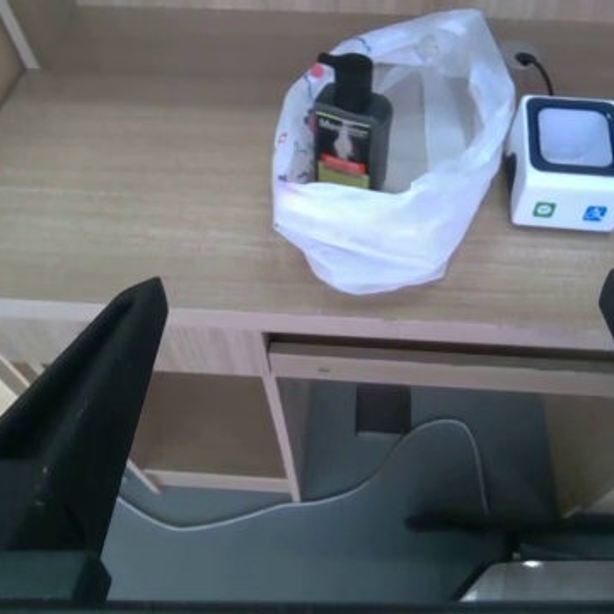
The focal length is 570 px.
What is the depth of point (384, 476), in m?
1.119
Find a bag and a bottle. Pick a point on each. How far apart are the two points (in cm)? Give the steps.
Bag: at (376, 239), depth ≈ 44.2 cm
Bottle: at (353, 111), depth ≈ 46.8 cm
Difference across the image ≈ 11.1 cm
Depth difference = 46.8 - 44.2 = 2.6 cm
Straight-line distance = sqrt(difference across the image^2 + depth difference^2) = sqrt(11.1^2 + 2.6^2) = 11.4 cm
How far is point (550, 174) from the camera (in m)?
0.494
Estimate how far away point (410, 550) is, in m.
1.042
